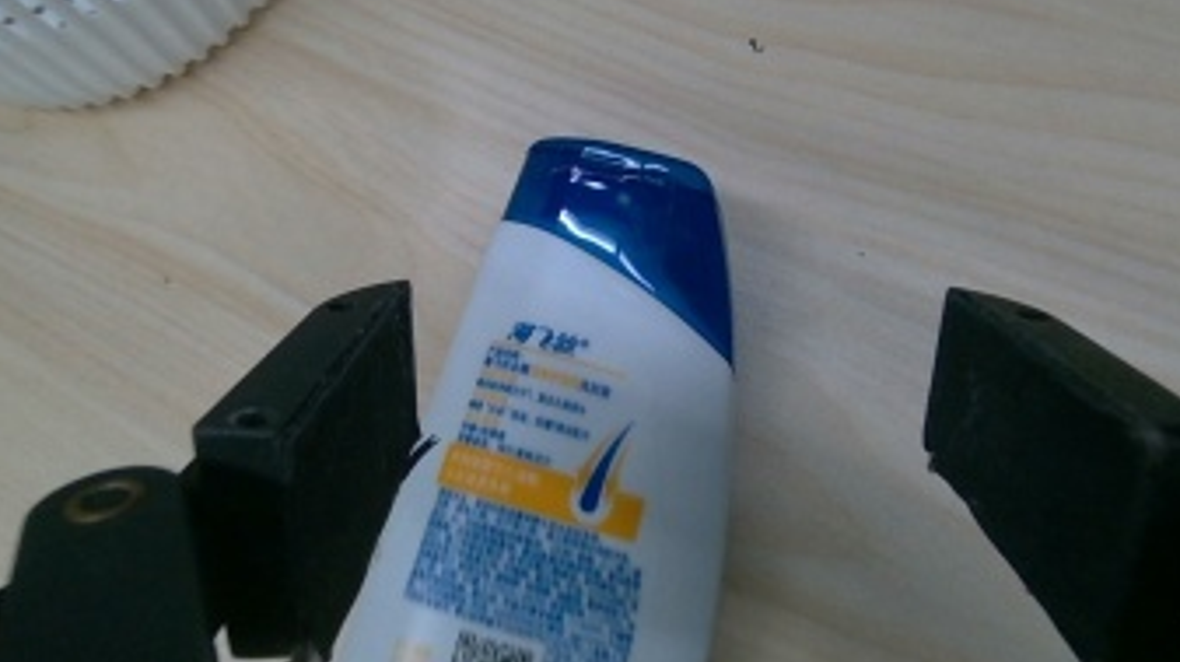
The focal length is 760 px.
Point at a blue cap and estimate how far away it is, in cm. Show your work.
Pixel: (618, 197)
Edges: (530, 148), (725, 272)
Size in the image = sqrt((725 - 530)^2 + (272 - 148)^2) = 231 px
True size: about 4.7 cm
Distance = focal length * true size / size in the image = 760 * 4.7 / 231 = 15.5 cm
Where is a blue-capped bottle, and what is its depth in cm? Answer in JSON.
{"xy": [540, 590], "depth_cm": 12.1}
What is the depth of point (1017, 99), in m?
0.18
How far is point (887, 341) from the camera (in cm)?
16.3
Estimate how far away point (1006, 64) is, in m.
0.18
